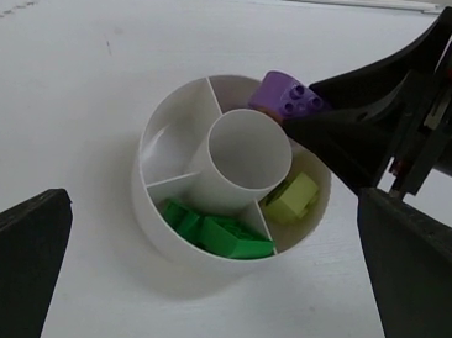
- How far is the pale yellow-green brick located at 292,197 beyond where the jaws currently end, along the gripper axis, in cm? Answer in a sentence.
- The fingertips would draw even with the pale yellow-green brick located at 292,197 after a forward move of 12.2 centimetres.
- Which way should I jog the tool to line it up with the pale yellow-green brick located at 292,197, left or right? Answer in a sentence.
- Measured against the claw, the pale yellow-green brick located at 292,197 lies right.
